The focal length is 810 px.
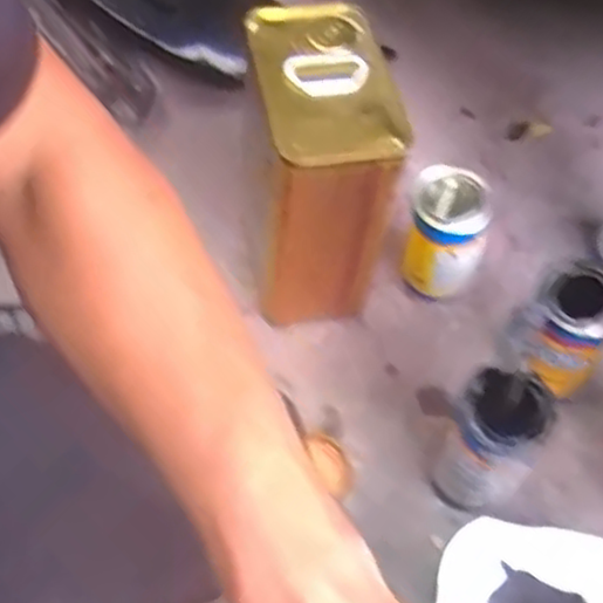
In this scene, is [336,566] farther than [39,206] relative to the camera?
No

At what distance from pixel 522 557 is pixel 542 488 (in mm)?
163

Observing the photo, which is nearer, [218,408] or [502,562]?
[218,408]

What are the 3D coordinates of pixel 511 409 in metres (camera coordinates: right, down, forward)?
(0.156, 0.079, 0.613)

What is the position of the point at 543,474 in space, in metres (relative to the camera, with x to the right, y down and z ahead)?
(0.213, 0.151, 0.731)

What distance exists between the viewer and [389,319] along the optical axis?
794 mm

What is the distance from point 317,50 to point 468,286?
0.31m

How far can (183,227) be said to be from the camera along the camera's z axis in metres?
0.36

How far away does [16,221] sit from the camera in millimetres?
359

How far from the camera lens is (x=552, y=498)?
0.71m

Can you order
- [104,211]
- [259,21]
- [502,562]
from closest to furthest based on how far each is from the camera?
[104,211]
[502,562]
[259,21]

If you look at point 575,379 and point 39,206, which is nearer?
point 39,206

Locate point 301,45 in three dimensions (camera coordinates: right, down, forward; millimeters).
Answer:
(0, -205, 630)

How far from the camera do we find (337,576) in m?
0.29

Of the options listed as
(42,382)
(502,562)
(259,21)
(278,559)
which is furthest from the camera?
(259,21)

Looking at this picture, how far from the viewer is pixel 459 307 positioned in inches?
31.75

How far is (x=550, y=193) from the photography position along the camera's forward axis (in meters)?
0.87

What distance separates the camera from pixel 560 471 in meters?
0.73

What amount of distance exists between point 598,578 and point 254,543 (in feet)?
1.15

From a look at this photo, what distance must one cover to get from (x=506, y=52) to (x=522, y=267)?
29.3cm

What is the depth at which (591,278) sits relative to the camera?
66.8 cm

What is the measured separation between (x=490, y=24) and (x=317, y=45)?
0.44 metres

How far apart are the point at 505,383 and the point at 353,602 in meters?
0.36
